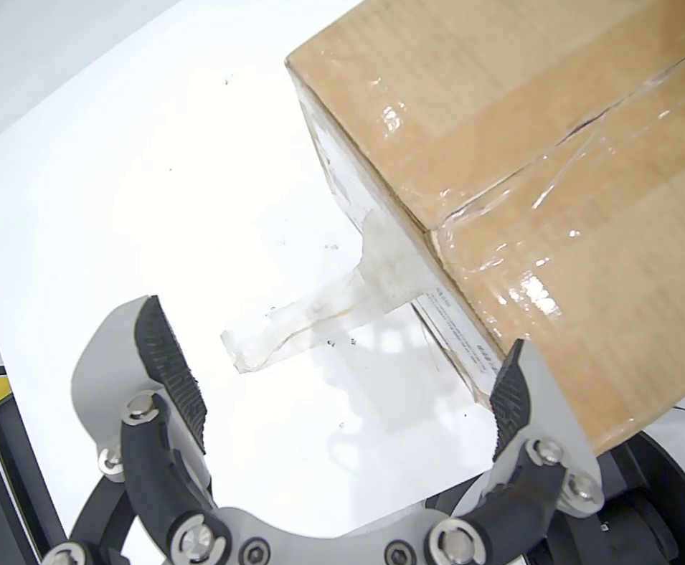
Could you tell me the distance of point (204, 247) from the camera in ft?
1.146

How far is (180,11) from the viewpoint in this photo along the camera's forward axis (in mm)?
401

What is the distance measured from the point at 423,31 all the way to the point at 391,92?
0.116 feet

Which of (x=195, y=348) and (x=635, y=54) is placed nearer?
(x=635, y=54)

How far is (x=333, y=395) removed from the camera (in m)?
0.308

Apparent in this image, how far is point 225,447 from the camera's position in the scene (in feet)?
1.018

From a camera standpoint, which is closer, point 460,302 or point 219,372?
point 460,302

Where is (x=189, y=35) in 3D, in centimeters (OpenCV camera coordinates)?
(-17.4, -28.2, 39.4)

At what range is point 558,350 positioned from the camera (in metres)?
0.147

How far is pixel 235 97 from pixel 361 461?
0.388m

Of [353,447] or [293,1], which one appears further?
[293,1]

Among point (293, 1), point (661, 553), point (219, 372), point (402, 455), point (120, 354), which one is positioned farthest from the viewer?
point (661, 553)

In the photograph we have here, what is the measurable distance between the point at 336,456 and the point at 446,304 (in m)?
0.193

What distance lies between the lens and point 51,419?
33.6 cm

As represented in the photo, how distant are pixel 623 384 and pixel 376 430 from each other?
200 mm

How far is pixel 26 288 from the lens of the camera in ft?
1.204

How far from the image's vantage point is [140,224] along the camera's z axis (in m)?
0.363

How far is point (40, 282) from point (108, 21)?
1342 millimetres

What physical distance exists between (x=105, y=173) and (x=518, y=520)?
47.1cm

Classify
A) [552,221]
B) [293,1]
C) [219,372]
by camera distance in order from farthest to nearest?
[293,1] > [219,372] > [552,221]

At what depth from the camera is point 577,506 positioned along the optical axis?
7.1cm

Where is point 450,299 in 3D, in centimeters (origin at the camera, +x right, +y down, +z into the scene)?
(5.3, 0.8, 17.2)

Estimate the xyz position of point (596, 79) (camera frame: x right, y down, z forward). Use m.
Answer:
(0.116, -0.093, 0.163)
